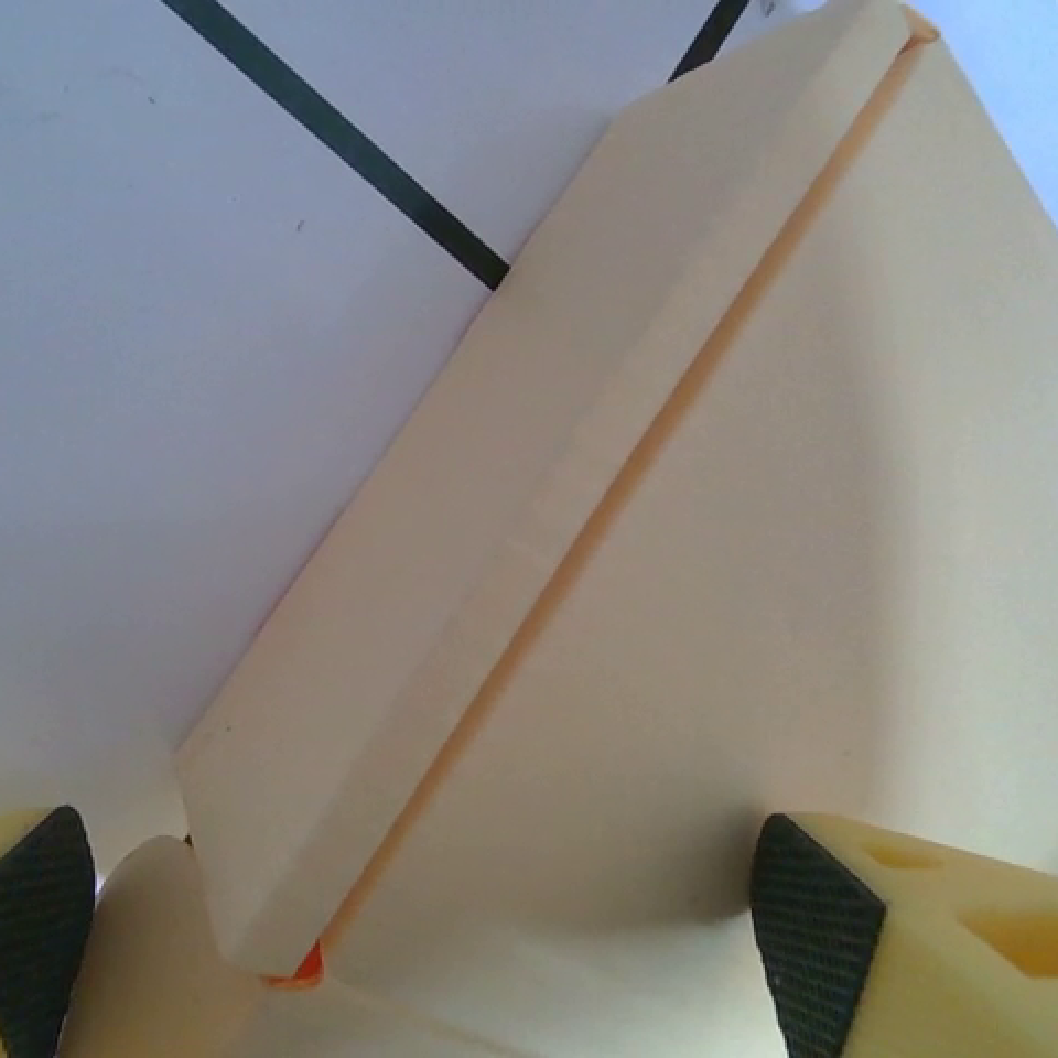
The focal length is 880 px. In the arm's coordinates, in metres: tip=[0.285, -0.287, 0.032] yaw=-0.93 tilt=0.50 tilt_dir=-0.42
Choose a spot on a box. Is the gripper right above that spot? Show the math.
Box: at (765, 554)
Spot straight below the gripper: (421, 851)
Gap right in the image ≈ 0.032 m
Gap up in the image ≈ 0.032 m
Image right, in the arm's axes = (cos(yaw), sin(yaw)) = (cos(-0.93), sin(-0.93)) = (0.598, -0.802)
Image up, in the arm's axes = (-sin(yaw), cos(yaw)) = (0.802, 0.598)
Move = gap right × image right + gap up × image up = 0.032 × (0.598, -0.802) + 0.032 × (0.802, 0.598) = (0.045, -0.007) m
Goal = tip + move = (0.285, -0.287) + (0.045, -0.007) = (0.330, -0.294) m
Length of the move = √(0.045² + (-0.007)²) = 0.046 m
Lined up (within 0.02 m)? 0.046 ≥ 0.02, so no
